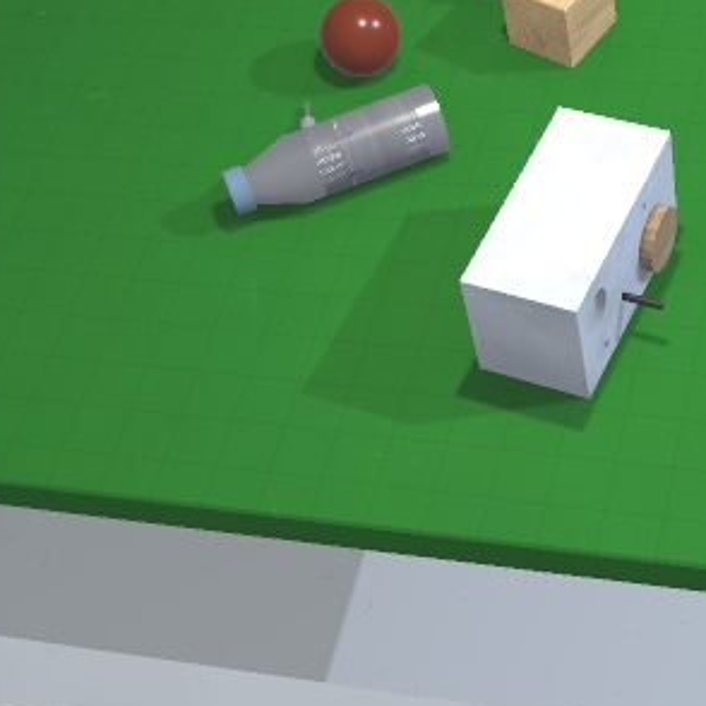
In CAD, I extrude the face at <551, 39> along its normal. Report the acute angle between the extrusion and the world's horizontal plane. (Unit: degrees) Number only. 0
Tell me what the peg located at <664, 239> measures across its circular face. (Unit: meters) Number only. 0.04
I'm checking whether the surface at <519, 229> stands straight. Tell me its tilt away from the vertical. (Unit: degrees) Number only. 90
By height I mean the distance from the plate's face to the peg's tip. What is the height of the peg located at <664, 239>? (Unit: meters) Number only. 0.01
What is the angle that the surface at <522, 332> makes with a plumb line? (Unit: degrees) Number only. 0
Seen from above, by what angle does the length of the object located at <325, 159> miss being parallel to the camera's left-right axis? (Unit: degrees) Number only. 18
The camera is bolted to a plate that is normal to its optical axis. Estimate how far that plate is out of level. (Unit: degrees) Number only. 40
